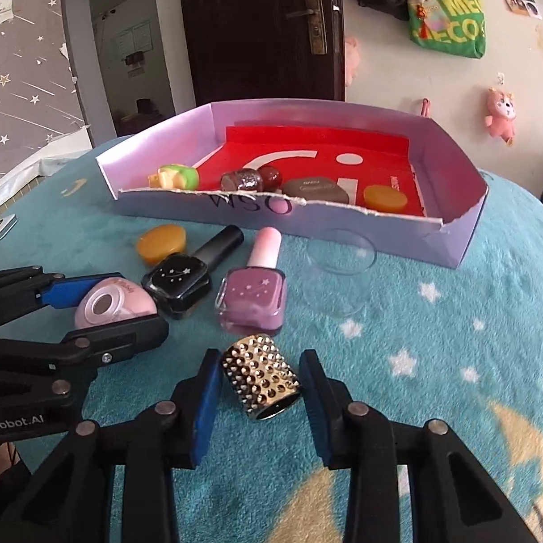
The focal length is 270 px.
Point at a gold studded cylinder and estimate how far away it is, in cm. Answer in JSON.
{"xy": [263, 382], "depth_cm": 9.5}
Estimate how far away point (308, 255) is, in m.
0.180
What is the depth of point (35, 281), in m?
0.124
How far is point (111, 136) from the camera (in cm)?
185.2
